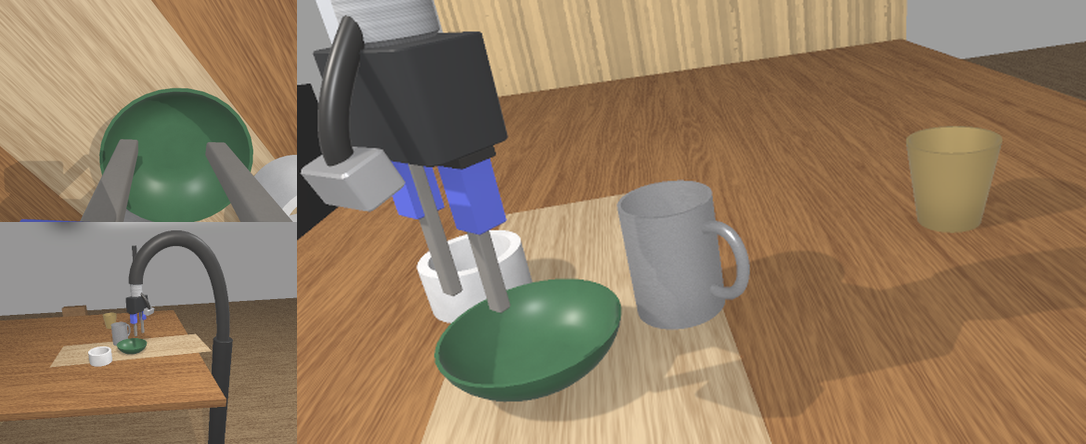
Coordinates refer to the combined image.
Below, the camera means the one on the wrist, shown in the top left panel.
[request] Could you estimate how far the bowl at x=176, y=153 is from the camera (millimeters)? Digits only.
[reply] 196
[request] Could you estimate how far the spot at pixel x=283, y=33 is from the camera (millimeters)? Digits only.
[reply] 165
[request] Could you estimate how far the spot at pixel x=176, y=166 is from the camera (millimeters)? Digits only.
[reply] 201
[request] Could you estimate how far the spot at pixel x=47, y=68 is from the camera (millimeters)? Digits only.
[reply] 182
[request] Could you estimate how far the spot at pixel x=51, y=126 is from the camera (millimeters)? Digits only.
[reply] 198
